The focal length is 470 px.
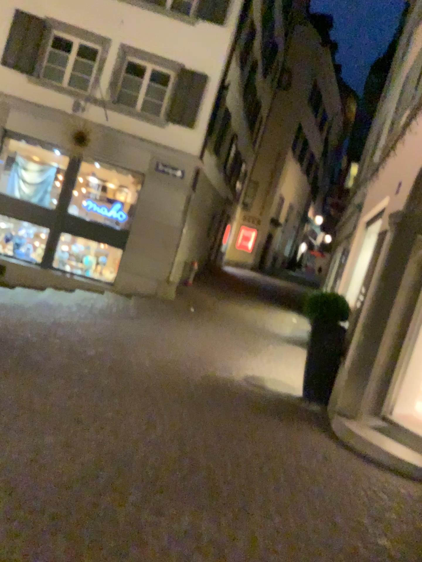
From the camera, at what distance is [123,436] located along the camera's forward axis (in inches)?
134

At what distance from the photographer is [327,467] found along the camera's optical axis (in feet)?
12.5

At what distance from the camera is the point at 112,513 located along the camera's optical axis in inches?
92.2

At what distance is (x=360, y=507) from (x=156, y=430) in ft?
5.12

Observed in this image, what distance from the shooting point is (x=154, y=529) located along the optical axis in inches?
90.7

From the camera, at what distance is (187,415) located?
4.26 m

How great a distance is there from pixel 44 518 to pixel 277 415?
3.19 m

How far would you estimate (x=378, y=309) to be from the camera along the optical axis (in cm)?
498

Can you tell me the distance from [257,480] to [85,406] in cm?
152

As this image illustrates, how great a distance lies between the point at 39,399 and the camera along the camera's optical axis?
3762 mm

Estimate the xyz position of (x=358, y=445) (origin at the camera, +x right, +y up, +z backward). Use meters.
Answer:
(1.41, -1.63, -4.50)

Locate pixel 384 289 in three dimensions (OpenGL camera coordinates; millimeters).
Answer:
(1811, -155, -4906)

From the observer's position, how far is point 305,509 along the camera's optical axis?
291cm

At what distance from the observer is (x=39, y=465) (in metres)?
2.66

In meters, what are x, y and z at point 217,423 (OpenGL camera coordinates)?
(0.07, -1.33, -4.22)
